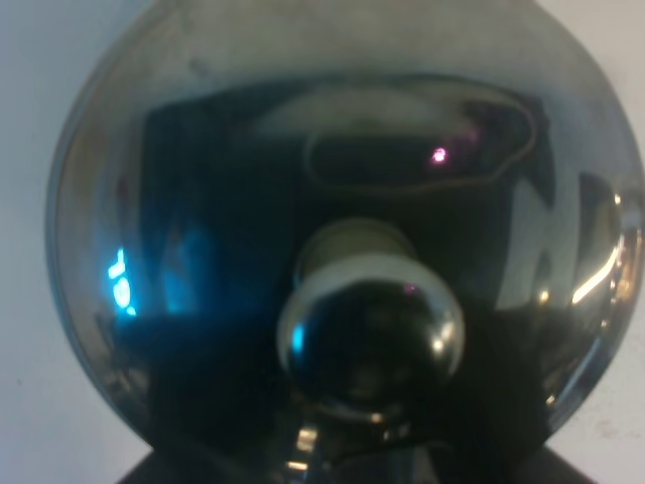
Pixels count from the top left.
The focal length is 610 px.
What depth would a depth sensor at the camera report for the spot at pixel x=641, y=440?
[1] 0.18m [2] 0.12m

1

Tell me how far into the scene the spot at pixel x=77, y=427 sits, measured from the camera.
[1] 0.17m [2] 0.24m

1

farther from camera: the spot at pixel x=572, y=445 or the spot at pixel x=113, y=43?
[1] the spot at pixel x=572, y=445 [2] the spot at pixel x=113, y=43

1

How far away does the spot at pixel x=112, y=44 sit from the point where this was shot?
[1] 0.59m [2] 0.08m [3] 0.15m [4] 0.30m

3

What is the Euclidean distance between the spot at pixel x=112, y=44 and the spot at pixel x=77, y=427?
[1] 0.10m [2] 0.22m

1

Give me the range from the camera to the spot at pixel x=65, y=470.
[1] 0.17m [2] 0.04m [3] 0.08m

1

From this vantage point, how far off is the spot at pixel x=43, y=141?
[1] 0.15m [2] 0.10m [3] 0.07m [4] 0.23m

1

